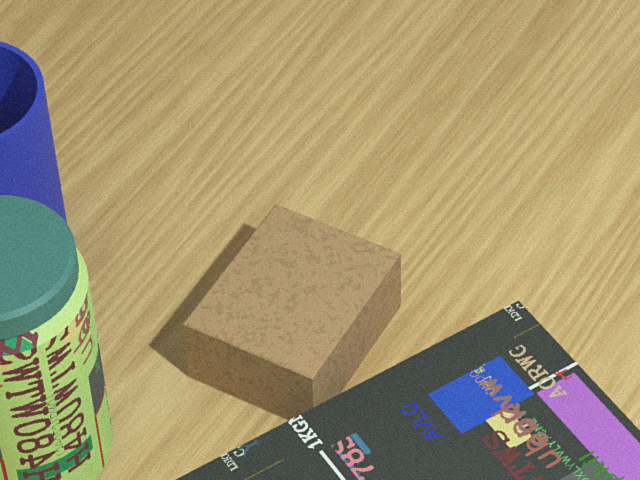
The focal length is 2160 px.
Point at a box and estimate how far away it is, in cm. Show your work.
Position in the image: (293, 314)
Edge pixels: (235, 396), (348, 233)
Span in the image = √((348 - 235)² + (396 - 233)²) = 198 px
True span ≈ 9.1 cm
Distance from the camera = focal length · true span / span in the image = 2160 · 9.1 / 198 = 99.3 cm
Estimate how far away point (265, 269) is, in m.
0.982
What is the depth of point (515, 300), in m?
1.017
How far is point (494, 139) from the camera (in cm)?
108.9
